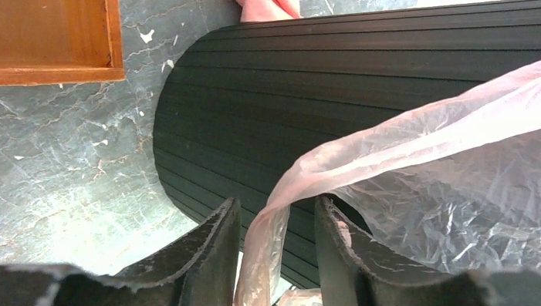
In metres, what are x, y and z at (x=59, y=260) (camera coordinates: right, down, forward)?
(-0.134, 0.069, 0.212)

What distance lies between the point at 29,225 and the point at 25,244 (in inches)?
0.46

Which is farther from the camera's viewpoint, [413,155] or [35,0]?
[35,0]

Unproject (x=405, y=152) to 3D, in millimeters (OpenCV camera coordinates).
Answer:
(44, 0, 107)

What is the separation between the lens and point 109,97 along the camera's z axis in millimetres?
216

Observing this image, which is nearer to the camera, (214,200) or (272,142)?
(272,142)

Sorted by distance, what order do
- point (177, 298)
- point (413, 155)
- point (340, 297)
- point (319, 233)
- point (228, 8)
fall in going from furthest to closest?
point (228, 8)
point (319, 233)
point (413, 155)
point (340, 297)
point (177, 298)

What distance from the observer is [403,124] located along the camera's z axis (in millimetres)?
112

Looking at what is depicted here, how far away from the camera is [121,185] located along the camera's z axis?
0.236m

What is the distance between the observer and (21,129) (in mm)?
182

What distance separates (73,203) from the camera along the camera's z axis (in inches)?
8.35

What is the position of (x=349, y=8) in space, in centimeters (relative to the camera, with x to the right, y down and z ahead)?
(10.2, -18.8, 43.3)

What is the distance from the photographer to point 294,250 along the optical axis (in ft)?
0.540

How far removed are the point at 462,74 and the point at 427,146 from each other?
4.4 cm

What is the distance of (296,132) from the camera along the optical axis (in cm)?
16.7

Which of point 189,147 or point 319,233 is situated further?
point 189,147

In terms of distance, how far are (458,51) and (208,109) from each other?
0.137 m

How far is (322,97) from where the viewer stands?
0.164 meters

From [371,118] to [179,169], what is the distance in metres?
0.137

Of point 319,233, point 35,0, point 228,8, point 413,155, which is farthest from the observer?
point 228,8

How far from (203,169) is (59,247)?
0.341ft

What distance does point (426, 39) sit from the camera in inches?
5.62

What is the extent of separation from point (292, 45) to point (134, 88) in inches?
4.37
